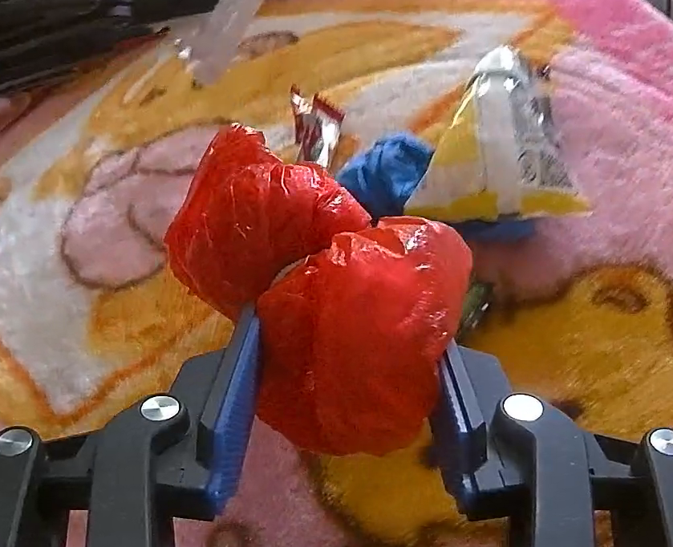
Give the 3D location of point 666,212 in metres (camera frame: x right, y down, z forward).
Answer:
(0.147, -0.022, 0.184)

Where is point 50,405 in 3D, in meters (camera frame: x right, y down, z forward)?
(-0.147, 0.074, 0.220)

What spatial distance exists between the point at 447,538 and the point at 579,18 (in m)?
0.33

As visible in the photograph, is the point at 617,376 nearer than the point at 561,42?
Yes

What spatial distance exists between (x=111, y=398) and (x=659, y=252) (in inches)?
9.91

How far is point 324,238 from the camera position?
126 millimetres

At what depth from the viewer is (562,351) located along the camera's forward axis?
0.552 ft

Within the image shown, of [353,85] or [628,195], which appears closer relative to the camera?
[628,195]

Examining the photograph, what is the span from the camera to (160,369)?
8.53 inches

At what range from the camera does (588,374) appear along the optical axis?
159mm

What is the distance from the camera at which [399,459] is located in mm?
164

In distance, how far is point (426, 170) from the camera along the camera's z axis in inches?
8.23

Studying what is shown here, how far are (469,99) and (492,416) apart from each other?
0.16m

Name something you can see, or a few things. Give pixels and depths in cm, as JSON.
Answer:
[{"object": "blue wrapper", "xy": [386, 169], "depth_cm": 21.2}, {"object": "red plastic bag", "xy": [334, 297], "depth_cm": 10.1}, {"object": "small red-white wrapper", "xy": [314, 126], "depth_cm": 26.0}, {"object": "yellow-white snack packet", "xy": [504, 154], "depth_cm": 18.7}]

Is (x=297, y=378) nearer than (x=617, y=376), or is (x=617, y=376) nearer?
(x=297, y=378)

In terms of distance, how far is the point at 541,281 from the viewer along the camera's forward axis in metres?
0.19

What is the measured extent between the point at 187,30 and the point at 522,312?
167 mm

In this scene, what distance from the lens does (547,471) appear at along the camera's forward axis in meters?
0.07
